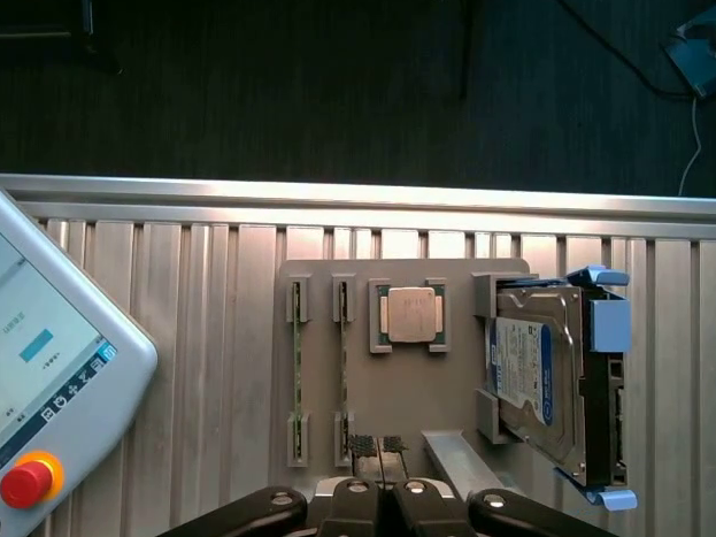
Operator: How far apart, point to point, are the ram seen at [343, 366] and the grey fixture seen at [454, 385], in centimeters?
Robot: around 9.4 cm
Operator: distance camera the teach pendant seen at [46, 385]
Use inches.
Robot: around 13.0 in
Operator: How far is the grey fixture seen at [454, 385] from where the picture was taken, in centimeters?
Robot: around 37.2 cm
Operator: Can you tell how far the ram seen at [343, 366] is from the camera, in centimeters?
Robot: around 36.0 cm
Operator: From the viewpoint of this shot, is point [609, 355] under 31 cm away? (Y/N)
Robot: Y
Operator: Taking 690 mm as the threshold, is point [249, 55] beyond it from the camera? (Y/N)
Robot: Y
